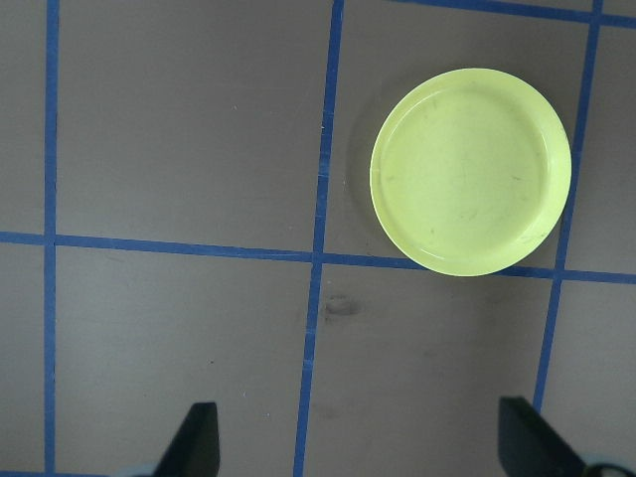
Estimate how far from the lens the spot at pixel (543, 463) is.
116 mm
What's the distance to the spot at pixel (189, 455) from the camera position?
115 mm
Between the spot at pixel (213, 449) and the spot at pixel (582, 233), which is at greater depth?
The spot at pixel (582, 233)
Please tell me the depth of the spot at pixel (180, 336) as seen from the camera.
437 mm
